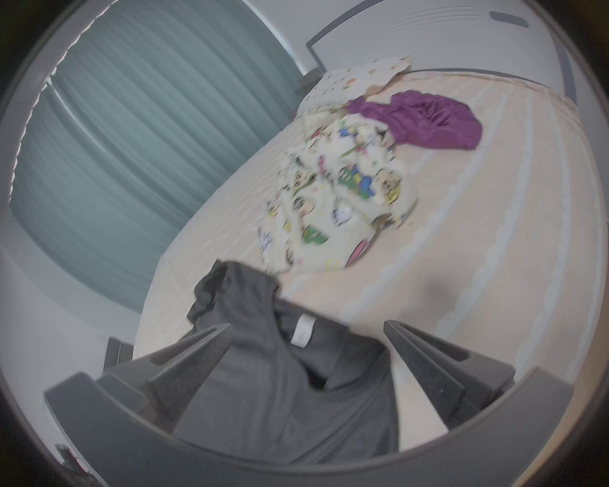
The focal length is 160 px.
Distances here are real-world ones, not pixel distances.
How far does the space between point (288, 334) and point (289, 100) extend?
171.0cm

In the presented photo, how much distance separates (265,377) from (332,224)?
0.192 metres

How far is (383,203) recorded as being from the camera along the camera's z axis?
0.531 feet

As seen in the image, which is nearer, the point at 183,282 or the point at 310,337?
the point at 310,337

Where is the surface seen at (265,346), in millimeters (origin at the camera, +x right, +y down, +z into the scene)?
(-47, 124, 178)

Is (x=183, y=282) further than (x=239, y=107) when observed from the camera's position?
No

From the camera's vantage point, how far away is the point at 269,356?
0.169 meters

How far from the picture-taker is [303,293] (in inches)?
8.01

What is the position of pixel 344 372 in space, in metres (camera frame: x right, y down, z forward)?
(0.037, 0.116, 0.124)

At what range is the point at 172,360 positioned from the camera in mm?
44

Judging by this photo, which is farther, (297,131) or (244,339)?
(297,131)

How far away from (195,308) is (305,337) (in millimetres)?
242

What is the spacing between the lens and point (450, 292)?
0.379 ft

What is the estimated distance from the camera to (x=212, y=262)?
40.2 centimetres

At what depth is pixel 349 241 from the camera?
6.51 inches

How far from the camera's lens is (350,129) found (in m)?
0.183

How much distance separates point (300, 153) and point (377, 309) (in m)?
0.258

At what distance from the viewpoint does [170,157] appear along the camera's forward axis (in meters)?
1.008

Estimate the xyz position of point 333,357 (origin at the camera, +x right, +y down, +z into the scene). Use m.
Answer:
(0.029, 0.110, 0.140)

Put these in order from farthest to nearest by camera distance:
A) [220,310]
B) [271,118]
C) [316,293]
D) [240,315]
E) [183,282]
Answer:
[271,118] > [183,282] > [220,310] > [240,315] > [316,293]

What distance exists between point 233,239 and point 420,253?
39.4cm

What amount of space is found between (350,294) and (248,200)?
1.461 ft

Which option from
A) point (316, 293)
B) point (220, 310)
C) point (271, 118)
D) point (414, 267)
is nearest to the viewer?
point (414, 267)
